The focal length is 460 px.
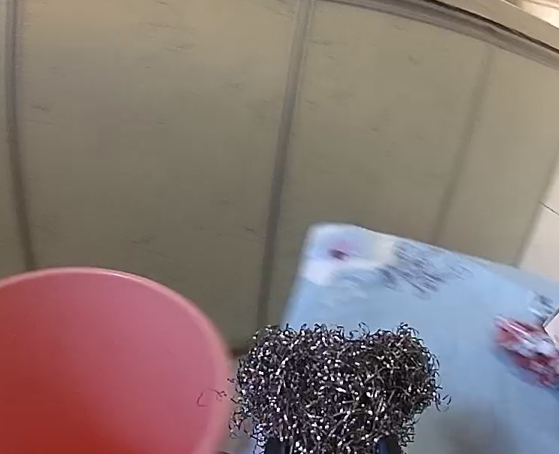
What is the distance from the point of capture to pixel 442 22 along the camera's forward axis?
72.0cm

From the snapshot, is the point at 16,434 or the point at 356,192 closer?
the point at 16,434

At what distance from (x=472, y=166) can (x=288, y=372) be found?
90.5 centimetres

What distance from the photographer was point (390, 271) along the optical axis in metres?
0.360

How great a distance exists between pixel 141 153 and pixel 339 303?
423 mm

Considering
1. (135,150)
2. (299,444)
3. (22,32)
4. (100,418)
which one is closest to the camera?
(299,444)

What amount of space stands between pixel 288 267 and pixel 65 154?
444mm

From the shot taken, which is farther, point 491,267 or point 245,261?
point 245,261

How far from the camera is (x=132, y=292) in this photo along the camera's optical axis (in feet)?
1.023

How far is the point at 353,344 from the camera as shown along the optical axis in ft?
0.435

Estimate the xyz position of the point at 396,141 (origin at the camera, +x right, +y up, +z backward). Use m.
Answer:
(0.204, 0.158, -0.807)

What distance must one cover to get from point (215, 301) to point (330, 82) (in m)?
0.418

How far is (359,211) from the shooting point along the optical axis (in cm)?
85.3

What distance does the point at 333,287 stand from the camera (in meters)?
0.336

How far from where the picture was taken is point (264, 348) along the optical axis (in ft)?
0.439

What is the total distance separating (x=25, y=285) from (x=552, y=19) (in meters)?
1.155

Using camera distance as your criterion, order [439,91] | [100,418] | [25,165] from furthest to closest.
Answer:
1. [439,91]
2. [25,165]
3. [100,418]

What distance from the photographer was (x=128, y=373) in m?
0.336

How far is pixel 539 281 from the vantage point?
0.380 m

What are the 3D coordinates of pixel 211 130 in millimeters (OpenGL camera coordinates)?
(-99, 142, -661)

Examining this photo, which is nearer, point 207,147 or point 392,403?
point 392,403

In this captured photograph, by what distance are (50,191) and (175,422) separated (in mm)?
413

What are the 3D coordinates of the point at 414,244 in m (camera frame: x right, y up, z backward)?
(0.116, -0.013, -0.389)
